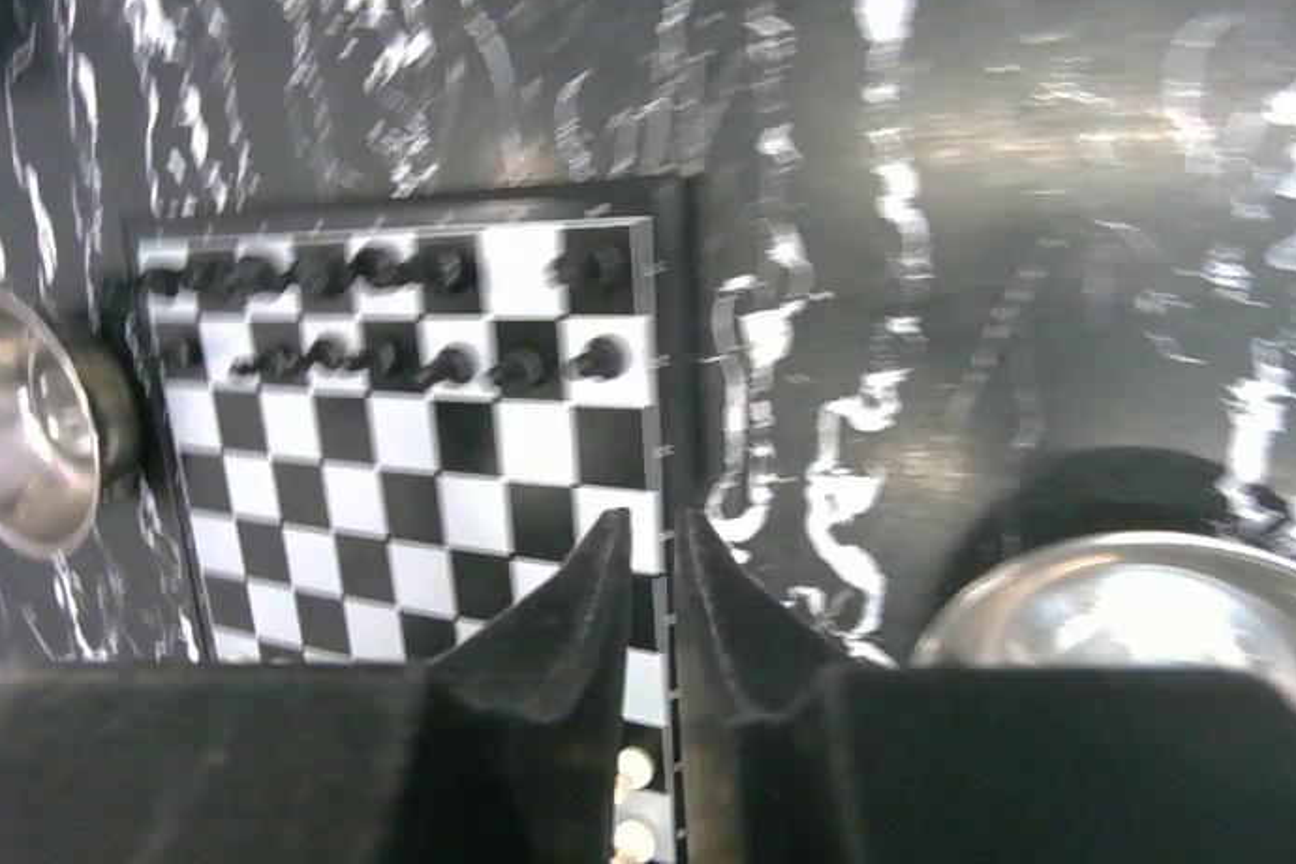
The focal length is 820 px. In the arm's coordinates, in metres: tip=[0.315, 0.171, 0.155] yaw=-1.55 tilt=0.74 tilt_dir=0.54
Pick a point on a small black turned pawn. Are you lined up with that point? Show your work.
Small black turned pawn: pixel (451, 365)
Going straight down, the gripper lands at: (828, 391)
Error right in the image ≈ -0.139 m
Error up in the image ≈ 0.002 m
Image right, in the arm's axes = (cos(yaw), sin(yaw)) = (cos(-1.55), sin(-1.55)) = (0.021, -1.000)
Image up, in the arm's axes = (-sin(yaw), cos(yaw)) = (1.000, 0.021)
Move = error right · image right + error up · image up = -0.139 · (0.021, -1.000) + 0.002 · (1.000, 0.021) = (-0.001, 0.139) m
Target = tip + move = (0.315, 0.171) + (-0.001, 0.139) = (0.314, 0.310) m
Distance to move = √((-0.001)² + 0.139²) = 0.139 m
Lined up (within 0.02 m)? 0.139 ≥ 0.02, so no
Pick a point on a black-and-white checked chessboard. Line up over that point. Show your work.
Black-and-white checked chessboard: pixel (391, 502)
Going straight down, the gripper lands at: (828, 391)
Error right in the image ≈ -0.178 m
Error up in the image ≈ -0.060 m
Image right, in the arm's axes = (cos(yaw), sin(yaw)) = (cos(-1.55), sin(-1.55)) = (0.021, -1.000)
Image up, in the arm's axes = (-sin(yaw), cos(yaw)) = (1.000, 0.021)
Move = error right · image right + error up · image up = -0.178 · (0.021, -1.000) + (-0.060) · (1.000, 0.021) = (-0.064, 0.177) m
Target = tip + move = (0.315, 0.171) + (-0.064, 0.177) = (0.251, 0.348) m
Distance to move = √((-0.064)² + 0.177²) = 0.188 m
Lined up to begin with (within 0.02 m)? 0.188 ≥ 0.02, so no
